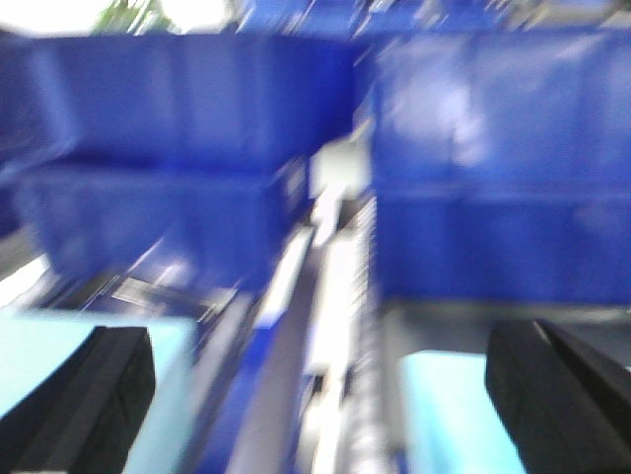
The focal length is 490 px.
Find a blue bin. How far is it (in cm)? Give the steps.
Pixel: (503, 137)
Edges: (500, 33), (500, 299)
Span in the image = 299 - 33 = 266 px
Physical span ≈ 31.1 cm
Depth = focal length · physical span / span in the image = 490 · 31.1 / 266 = 57.3 cm
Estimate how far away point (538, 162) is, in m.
0.543
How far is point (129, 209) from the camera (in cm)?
62.2
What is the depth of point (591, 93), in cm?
50.6
